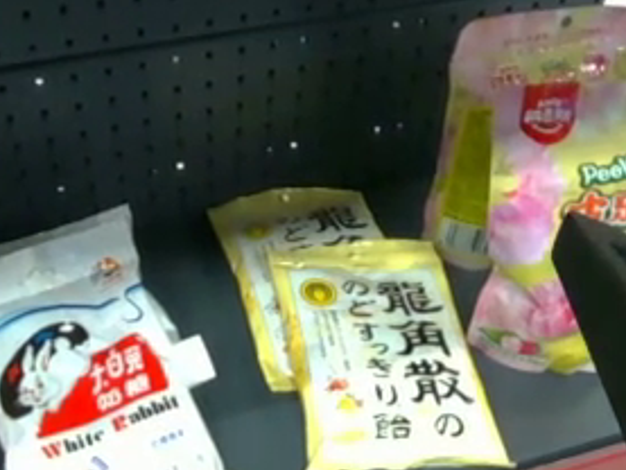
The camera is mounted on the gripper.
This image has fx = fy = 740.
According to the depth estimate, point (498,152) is 470 millimeters from the camera.
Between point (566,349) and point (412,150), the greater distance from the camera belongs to point (412,150).
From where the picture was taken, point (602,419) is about 530 millimeters away.
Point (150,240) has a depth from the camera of 606 millimeters.
